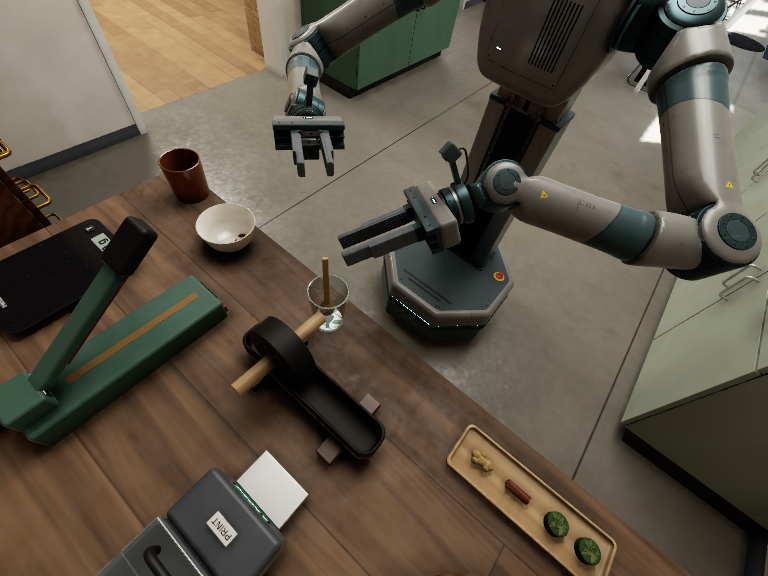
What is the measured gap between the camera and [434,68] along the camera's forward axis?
10.425 feet

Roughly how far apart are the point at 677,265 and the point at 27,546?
97.2 centimetres

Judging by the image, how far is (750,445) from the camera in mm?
1125

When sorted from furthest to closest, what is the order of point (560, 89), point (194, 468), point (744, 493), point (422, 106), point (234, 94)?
1. point (422, 106)
2. point (234, 94)
3. point (744, 493)
4. point (560, 89)
5. point (194, 468)

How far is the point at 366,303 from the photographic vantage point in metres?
1.716

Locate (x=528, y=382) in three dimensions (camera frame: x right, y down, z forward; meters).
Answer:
(0.640, 0.419, 1.590)

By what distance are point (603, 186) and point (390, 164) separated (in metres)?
1.494

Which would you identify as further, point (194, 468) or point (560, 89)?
point (560, 89)

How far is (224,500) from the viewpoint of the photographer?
43.3cm

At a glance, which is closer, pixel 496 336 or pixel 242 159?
pixel 496 336

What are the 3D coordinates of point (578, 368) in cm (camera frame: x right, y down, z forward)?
(90.0, 37.3, 166.1)

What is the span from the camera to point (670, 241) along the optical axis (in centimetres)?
52.1

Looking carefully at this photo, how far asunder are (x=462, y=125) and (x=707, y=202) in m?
2.423

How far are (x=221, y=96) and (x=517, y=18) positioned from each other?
239.5 centimetres

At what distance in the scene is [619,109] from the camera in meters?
3.175

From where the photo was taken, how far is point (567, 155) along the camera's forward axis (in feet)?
8.713

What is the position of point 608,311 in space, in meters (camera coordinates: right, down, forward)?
(1.172, 0.123, 1.872)

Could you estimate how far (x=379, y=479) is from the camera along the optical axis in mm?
543

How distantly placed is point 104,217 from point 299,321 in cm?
48.5

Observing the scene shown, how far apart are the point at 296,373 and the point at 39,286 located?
50.9cm

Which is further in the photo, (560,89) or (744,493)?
(744,493)

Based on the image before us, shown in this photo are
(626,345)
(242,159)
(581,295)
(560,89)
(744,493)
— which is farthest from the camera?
(242,159)

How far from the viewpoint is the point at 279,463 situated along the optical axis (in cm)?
52.1
